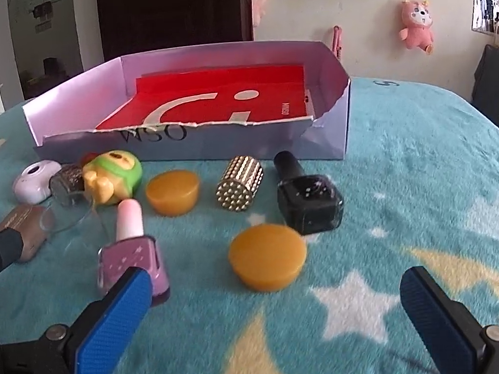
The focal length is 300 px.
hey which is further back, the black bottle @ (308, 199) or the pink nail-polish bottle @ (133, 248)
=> The black bottle
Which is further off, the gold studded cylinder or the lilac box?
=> The lilac box
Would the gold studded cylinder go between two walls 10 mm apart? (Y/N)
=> N
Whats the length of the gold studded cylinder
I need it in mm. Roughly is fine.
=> 37 mm
